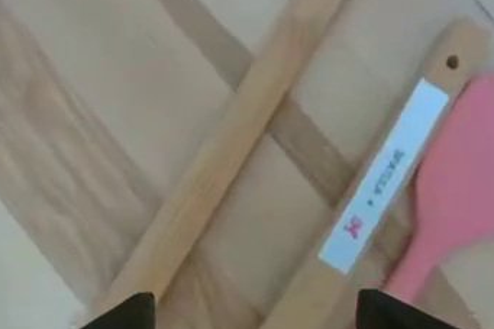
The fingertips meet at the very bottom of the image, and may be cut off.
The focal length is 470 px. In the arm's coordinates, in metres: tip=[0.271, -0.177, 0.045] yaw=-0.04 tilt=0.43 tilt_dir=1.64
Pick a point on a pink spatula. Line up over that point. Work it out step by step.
Pink spatula: pixel (484, 155)
Spot straight below the gripper: (256, 299)
Offset right in the picture ≈ 0.082 m
Offset up in the picture ≈ 0.050 m
Picture right, in the arm's axes = (cos(yaw), sin(yaw)) = (cos(-0.04), sin(-0.04)) = (0.999, -0.040)
Picture up, in the arm's axes = (-sin(yaw), cos(yaw)) = (0.040, 0.999)
Move = offset right × picture right + offset up × picture up = 0.082 × (0.999, -0.040) + 0.050 × (0.040, 0.999) = (0.084, 0.047) m
Goal = tip + move = (0.271, -0.177) + (0.084, 0.047) = (0.355, -0.130) m
Distance to move = √(0.084² + 0.047²) = 0.096 m
Already lined up (within 0.02 m)? 0.096 ≥ 0.02, so no
